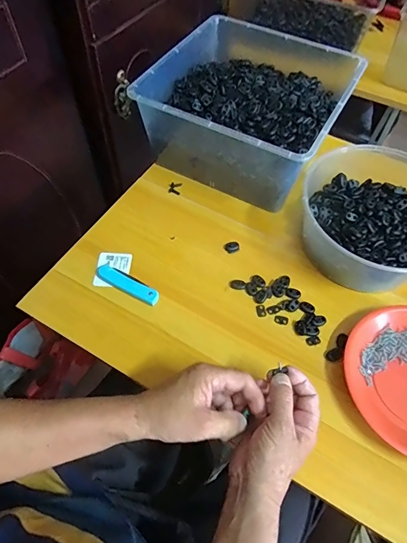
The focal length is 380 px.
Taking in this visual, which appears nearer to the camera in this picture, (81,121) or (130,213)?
(130,213)

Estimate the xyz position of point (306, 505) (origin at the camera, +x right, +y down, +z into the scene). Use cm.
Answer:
(13.1, 29.9, 48.2)

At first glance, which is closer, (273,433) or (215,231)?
(273,433)

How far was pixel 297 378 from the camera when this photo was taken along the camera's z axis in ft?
1.369

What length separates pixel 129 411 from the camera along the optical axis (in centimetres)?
36.6

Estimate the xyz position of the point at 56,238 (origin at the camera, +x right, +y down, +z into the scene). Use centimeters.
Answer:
(-31.0, -6.9, 79.5)

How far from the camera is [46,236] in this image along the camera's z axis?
77.4cm

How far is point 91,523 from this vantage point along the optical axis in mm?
411

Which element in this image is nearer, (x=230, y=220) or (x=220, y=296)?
(x=220, y=296)

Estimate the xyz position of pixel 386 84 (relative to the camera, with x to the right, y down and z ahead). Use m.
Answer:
(0.420, -0.429, 0.862)

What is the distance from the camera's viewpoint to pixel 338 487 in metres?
0.442

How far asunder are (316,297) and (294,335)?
0.233 feet

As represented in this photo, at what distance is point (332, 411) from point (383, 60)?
79.9 centimetres

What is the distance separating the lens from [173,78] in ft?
2.182

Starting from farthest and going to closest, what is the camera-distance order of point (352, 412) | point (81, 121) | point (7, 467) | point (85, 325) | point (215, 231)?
point (81, 121) → point (215, 231) → point (85, 325) → point (352, 412) → point (7, 467)

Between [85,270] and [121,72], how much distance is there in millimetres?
368

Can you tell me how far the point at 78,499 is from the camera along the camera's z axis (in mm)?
435

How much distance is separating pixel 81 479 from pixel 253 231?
0.425 metres

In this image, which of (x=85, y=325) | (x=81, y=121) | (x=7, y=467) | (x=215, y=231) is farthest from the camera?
(x=81, y=121)

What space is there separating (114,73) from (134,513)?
2.199ft

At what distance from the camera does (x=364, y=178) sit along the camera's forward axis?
635 millimetres

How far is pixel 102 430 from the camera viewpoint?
359 millimetres

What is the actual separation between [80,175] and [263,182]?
40.4 centimetres
